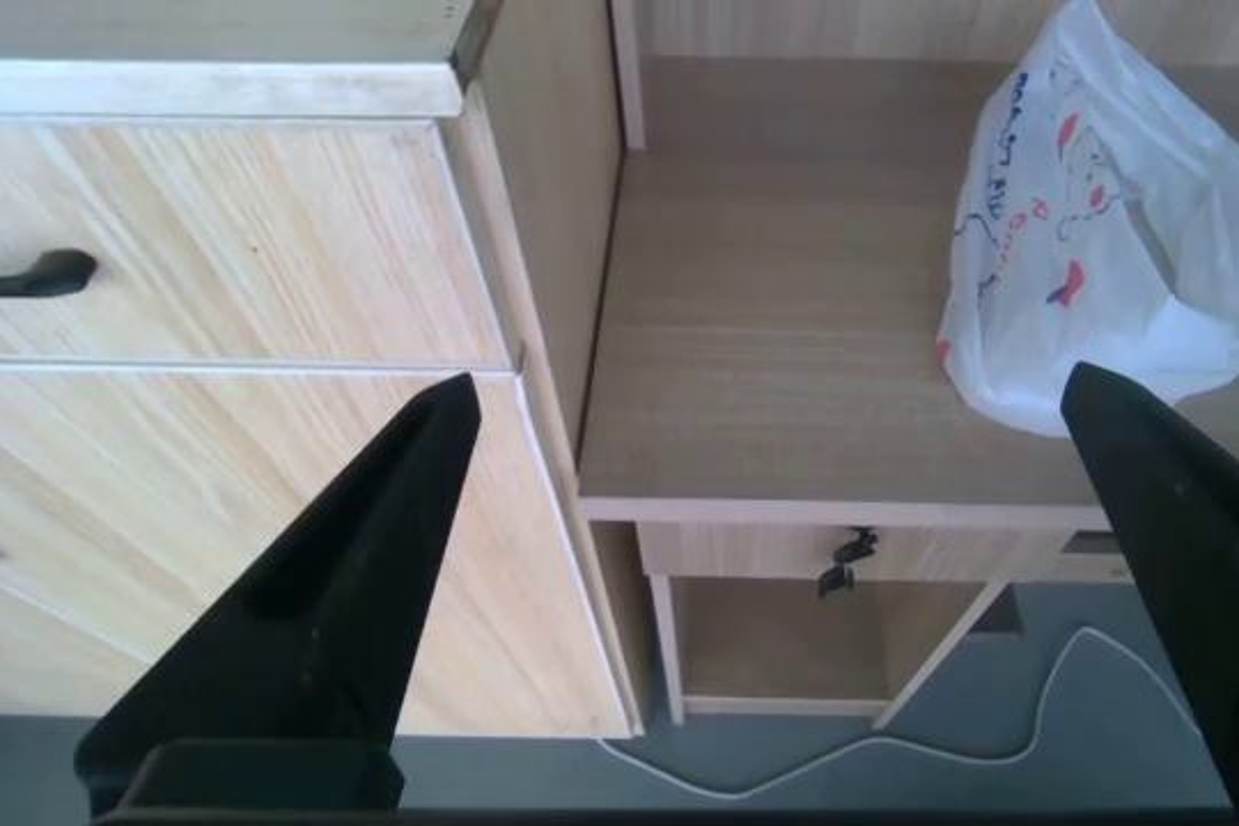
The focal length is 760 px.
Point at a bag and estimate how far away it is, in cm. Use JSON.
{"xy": [1111, 219], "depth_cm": 38.9}
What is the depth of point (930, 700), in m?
1.086
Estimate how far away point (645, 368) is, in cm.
50.0
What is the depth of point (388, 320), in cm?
32.4
